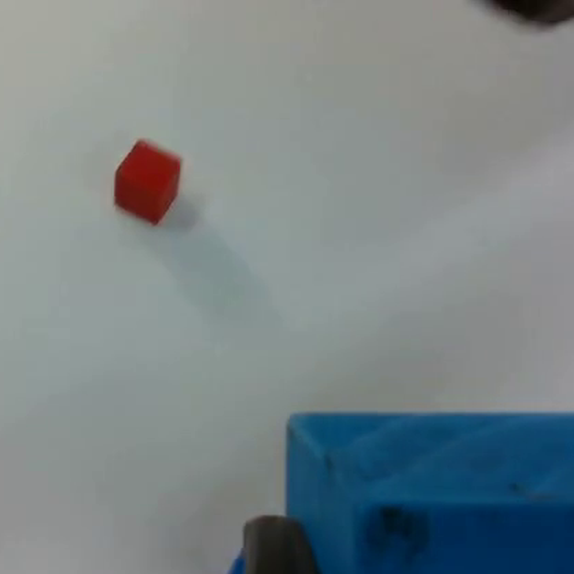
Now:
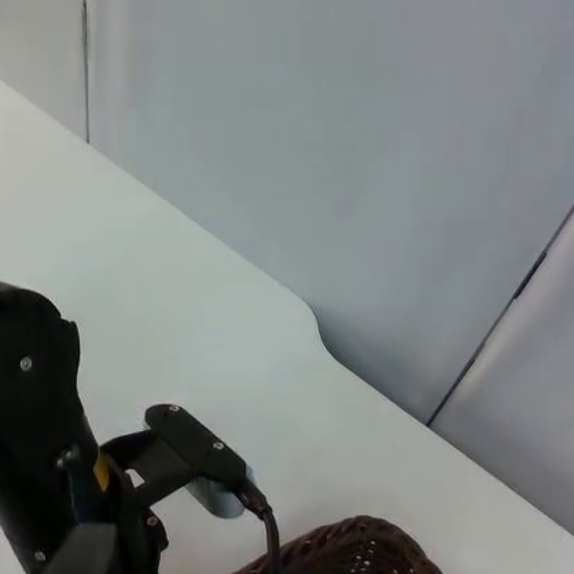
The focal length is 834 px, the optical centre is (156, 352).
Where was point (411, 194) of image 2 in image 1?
out of view
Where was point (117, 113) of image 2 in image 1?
out of view
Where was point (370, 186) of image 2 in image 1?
out of view
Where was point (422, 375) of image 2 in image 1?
out of view
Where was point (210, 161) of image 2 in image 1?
out of view
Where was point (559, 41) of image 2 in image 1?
out of view
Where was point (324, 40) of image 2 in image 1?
out of view
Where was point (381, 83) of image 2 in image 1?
out of view
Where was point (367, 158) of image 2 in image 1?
out of view
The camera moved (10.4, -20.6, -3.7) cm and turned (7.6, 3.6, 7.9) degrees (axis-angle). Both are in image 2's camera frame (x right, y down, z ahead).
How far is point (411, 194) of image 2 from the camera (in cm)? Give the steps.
In image 1: out of view, so can't triangulate
Estimated depth ≈ 56.0 cm
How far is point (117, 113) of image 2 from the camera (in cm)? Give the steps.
In image 1: out of view, so can't triangulate
Estimated depth ≈ 73.0 cm
